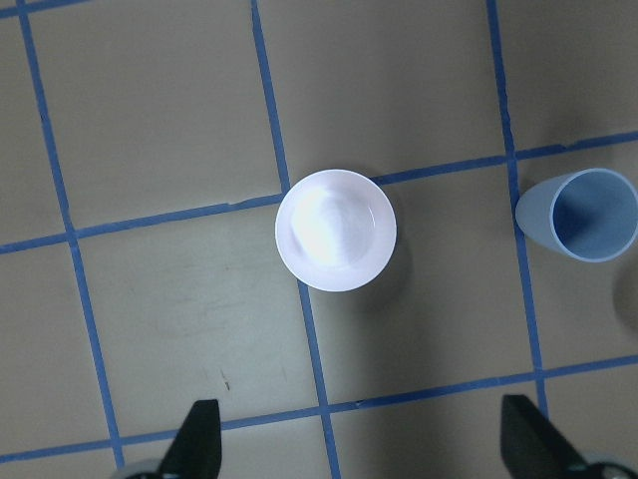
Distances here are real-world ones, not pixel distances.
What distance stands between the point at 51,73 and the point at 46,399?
14.12 inches

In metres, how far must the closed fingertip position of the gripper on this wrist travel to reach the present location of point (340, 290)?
0.300

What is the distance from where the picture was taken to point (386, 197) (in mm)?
493

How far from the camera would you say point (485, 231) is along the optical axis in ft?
1.624

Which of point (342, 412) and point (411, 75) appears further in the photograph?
point (342, 412)

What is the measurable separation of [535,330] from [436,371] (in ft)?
0.384

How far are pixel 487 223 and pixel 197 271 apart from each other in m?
0.317

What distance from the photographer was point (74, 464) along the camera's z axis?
0.527 metres

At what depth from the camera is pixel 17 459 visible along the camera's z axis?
1.732ft

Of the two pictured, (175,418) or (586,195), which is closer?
(586,195)

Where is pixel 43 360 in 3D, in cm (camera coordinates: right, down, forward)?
(-31.2, 13.4, 51.6)

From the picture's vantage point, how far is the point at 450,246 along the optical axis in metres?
0.497

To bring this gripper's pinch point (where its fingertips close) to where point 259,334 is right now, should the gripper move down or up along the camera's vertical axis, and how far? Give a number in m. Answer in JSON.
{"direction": "down", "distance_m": 0.045}

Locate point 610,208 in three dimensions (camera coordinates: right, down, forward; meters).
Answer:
(0.267, -0.031, 0.426)

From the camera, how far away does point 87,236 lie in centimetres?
50.2

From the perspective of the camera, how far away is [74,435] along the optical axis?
0.524 m

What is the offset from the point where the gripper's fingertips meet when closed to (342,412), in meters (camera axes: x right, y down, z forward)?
(0.011, 0.134, 0.356)

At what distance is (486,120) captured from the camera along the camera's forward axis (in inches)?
19.04

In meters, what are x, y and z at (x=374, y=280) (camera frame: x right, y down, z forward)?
(0.057, 0.043, 0.502)

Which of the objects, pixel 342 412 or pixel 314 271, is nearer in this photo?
pixel 314 271

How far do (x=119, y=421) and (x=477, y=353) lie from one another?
408 mm

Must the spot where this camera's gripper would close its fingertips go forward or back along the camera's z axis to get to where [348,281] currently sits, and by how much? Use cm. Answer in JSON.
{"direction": "forward", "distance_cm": 31.1}

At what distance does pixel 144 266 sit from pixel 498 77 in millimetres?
427

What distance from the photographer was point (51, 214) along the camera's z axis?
501 mm

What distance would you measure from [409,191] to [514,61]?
0.171 m
